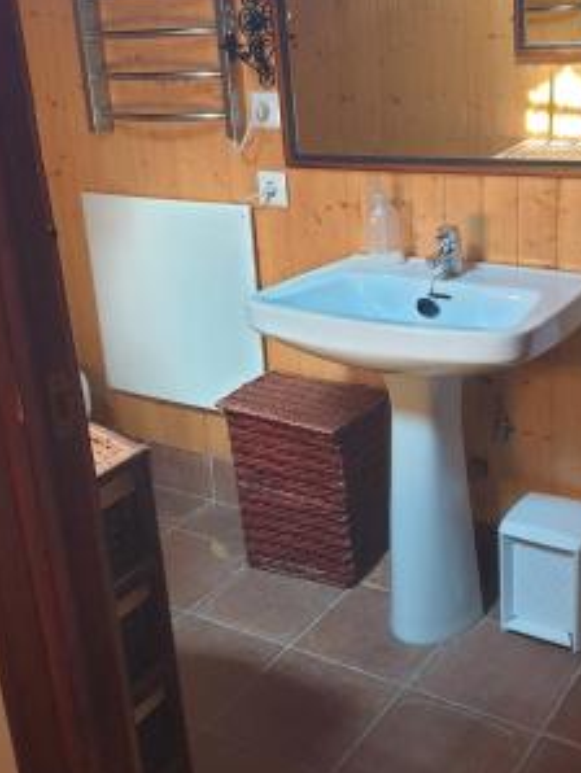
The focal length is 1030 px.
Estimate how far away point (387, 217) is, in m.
2.689
